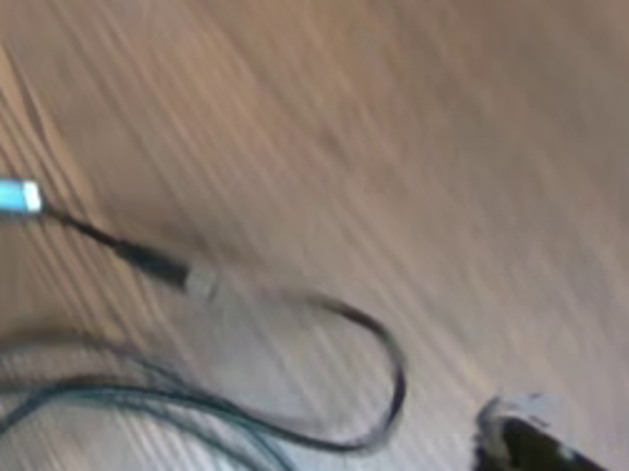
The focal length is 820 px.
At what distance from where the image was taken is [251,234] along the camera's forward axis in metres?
0.410

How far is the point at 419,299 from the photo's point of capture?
424 millimetres

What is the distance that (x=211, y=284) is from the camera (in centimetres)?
39.9

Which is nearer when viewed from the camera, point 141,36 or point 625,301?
point 141,36

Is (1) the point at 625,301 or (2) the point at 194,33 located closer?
(2) the point at 194,33

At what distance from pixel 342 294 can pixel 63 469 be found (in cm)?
15.6

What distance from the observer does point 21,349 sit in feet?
1.223

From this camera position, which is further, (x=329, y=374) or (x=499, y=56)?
(x=499, y=56)

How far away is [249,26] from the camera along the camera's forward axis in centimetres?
42.9

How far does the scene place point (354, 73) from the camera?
0.438m

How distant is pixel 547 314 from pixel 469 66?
133mm

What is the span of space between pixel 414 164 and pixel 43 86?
0.640 feet

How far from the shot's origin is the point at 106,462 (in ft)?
1.227

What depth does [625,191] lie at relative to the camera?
46.1 centimetres

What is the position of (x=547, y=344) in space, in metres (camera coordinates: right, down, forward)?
(0.110, 0.052, 0.435)

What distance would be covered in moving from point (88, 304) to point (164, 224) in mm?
54

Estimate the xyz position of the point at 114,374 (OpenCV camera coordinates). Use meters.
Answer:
(-0.095, 0.066, 0.381)

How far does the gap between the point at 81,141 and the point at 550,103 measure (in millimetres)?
248

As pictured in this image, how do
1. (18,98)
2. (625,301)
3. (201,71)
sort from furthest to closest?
1. (625,301)
2. (201,71)
3. (18,98)

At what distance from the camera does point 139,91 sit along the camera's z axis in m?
0.408

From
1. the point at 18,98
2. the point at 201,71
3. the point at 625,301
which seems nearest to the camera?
the point at 18,98

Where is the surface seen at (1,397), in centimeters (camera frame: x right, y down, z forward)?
(-14.6, 7.6, 36.7)

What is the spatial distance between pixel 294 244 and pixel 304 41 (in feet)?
0.359
